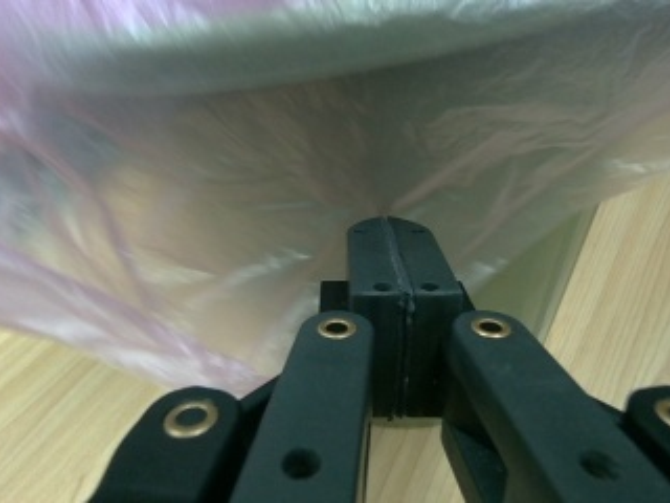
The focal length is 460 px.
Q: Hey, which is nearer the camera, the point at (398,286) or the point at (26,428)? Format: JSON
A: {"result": "point at (398,286)"}
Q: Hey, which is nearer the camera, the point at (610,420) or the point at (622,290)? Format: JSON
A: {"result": "point at (610,420)"}
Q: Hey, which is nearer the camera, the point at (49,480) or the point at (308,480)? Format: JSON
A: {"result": "point at (308,480)"}
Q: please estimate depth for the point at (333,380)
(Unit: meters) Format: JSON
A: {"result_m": 0.064}
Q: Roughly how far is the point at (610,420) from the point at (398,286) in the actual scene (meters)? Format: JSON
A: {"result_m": 0.043}
